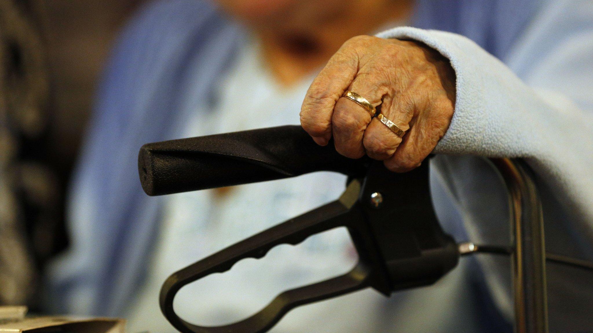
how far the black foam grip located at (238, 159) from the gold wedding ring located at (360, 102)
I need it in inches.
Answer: 2.7
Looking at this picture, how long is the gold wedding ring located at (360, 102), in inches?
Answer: 0.7
